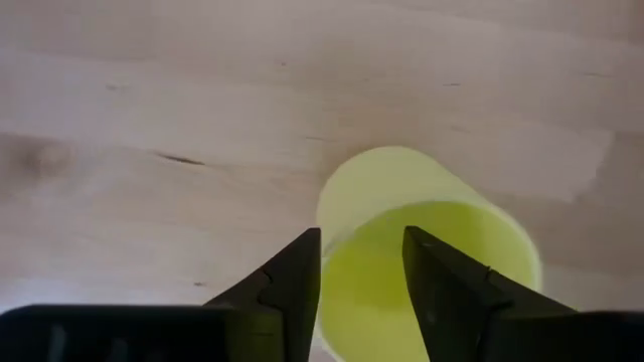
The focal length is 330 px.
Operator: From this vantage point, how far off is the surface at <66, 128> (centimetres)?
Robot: 19.1 cm from the camera.
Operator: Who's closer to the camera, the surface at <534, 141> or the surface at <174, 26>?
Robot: Closer: the surface at <174, 26>
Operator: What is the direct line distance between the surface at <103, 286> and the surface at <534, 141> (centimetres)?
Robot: That's roughly 30.7 cm.
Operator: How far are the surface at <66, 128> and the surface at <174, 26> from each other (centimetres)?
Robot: Around 9.0 cm, point to point.
